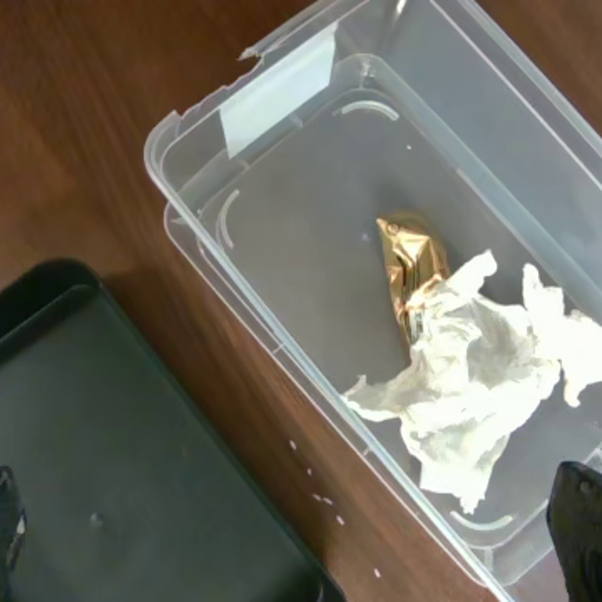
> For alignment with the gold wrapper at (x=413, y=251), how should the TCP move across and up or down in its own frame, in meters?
right: 0.075m; down: 0.046m
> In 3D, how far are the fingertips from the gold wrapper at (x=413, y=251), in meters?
0.256m
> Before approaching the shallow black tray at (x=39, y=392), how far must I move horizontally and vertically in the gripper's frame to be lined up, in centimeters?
left: 15.6cm; down: 12.6cm
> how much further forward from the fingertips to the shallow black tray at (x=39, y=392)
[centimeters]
20.6cm
